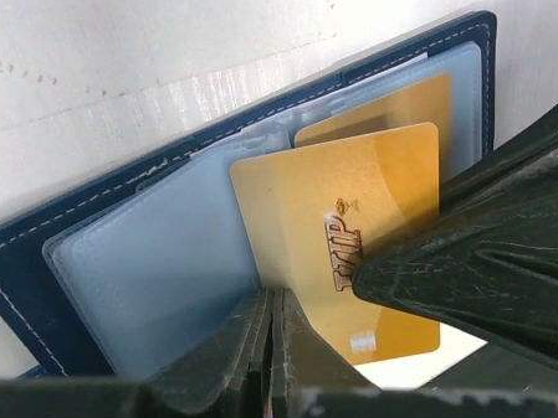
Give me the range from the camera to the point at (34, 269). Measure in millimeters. 113 millimeters
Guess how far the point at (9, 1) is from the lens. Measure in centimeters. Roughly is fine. 9 centimeters
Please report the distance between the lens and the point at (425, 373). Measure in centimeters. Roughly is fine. 23 centimeters
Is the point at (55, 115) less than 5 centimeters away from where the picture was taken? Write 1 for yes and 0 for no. 0
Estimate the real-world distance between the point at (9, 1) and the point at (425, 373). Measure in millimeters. 214 millimeters
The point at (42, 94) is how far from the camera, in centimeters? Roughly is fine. 10 centimeters
